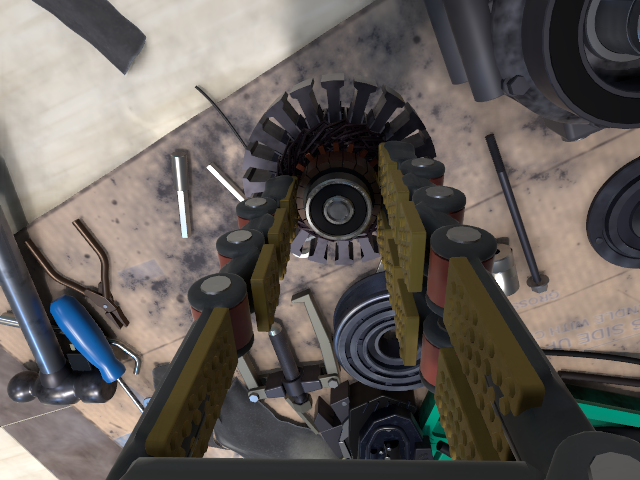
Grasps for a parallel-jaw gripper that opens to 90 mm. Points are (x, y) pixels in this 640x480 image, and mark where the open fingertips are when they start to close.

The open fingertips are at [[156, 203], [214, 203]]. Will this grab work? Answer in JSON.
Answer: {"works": true}

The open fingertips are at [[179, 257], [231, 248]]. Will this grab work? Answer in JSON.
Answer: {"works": false, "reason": "misses"}

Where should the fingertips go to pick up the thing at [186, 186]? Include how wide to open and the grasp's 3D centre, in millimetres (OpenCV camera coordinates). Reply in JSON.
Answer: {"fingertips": [[156, 191], [214, 184]], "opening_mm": 51, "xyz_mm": [-113, -43, 368]}

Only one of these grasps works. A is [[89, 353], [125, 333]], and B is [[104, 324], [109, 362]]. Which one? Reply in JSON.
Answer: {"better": "A", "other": "blocked"}

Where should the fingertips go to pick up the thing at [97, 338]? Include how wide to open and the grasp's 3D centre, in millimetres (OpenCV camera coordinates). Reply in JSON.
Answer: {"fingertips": [[77, 353], [147, 350]], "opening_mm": 76, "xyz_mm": [-214, 115, 453]}

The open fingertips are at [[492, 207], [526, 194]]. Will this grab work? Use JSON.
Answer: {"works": true}

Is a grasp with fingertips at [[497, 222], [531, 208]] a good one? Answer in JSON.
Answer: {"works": true}

